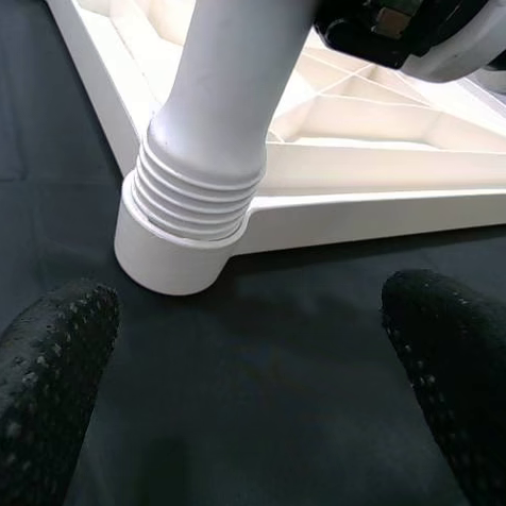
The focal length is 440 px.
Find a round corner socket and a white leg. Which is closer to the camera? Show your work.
Round corner socket: at (170, 265), depth ~ 17.0 cm
White leg: at (189, 188), depth ~ 14.7 cm
Depths: 14.7 < 17.0
Answer: white leg
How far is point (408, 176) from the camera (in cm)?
30.0
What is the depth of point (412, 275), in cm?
9.5
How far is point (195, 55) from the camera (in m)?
0.127
